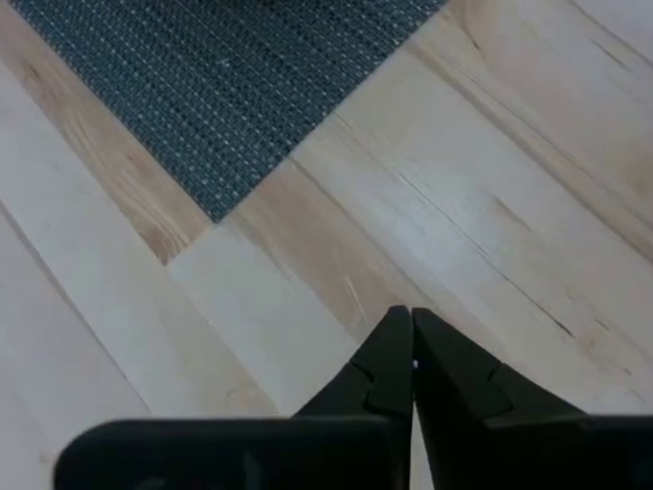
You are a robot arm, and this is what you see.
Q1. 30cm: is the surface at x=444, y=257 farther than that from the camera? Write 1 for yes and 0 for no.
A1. 0

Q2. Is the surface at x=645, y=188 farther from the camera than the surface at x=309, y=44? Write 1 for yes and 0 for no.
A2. 0

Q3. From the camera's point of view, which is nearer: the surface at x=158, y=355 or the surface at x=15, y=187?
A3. The surface at x=158, y=355 is in front.

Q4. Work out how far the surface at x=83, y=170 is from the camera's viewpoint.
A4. About 23.5cm from the camera.

